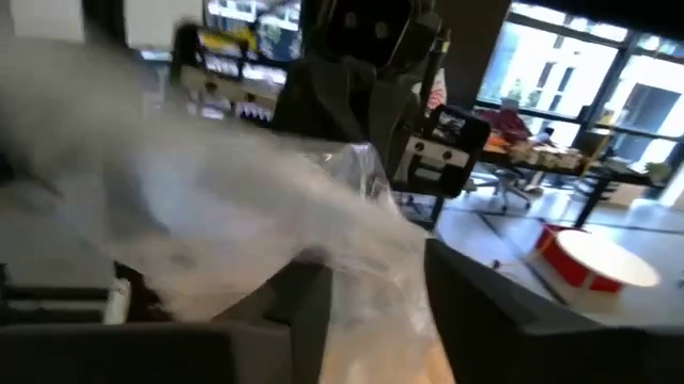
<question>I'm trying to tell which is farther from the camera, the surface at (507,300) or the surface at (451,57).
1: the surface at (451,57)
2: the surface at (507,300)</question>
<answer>1</answer>
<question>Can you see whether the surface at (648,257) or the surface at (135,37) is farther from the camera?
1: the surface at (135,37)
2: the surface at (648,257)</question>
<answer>2</answer>
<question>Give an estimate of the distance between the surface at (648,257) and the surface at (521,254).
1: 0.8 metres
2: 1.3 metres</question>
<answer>2</answer>
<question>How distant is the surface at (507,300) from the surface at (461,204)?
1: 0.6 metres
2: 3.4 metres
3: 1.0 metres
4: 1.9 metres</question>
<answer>2</answer>
